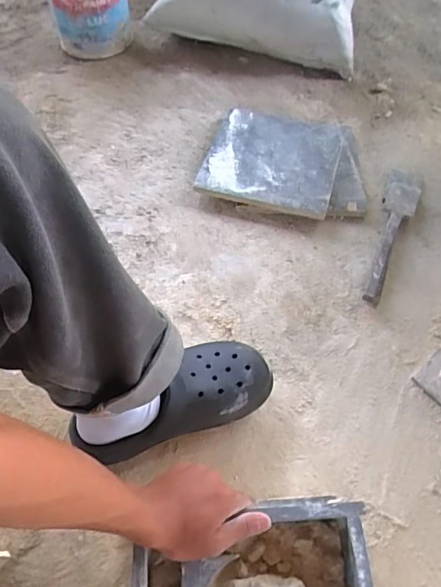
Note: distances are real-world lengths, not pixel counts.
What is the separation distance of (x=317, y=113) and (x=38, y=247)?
92.5 cm

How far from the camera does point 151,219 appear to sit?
0.846m

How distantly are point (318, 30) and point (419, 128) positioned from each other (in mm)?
323

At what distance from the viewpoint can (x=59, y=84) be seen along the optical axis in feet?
3.360

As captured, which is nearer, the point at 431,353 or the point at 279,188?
the point at 431,353

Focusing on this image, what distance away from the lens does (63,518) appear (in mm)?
309

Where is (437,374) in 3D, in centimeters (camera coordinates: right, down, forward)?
(33.0, 12.2, 69.3)

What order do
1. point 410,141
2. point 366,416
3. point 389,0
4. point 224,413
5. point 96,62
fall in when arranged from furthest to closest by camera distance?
1. point 389,0
2. point 96,62
3. point 410,141
4. point 366,416
5. point 224,413

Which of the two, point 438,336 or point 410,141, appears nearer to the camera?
point 438,336

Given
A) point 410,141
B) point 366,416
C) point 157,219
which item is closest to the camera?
point 366,416

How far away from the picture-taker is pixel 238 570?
1.597 feet

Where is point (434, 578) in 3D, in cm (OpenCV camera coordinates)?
(26.3, 35.1, 56.0)

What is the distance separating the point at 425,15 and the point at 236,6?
24.04 inches

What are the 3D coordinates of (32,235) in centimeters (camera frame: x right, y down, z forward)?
(-10.5, -3.2, 25.6)

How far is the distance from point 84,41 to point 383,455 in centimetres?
107.4

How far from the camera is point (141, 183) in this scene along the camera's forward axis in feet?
2.941

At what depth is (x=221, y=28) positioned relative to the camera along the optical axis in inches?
41.44

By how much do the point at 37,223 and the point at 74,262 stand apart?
72 millimetres

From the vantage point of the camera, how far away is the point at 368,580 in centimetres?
43.4

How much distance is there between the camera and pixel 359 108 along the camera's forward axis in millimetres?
1050

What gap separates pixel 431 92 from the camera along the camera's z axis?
3.599 feet

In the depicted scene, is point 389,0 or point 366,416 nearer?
point 366,416

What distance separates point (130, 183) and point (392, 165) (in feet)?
1.775
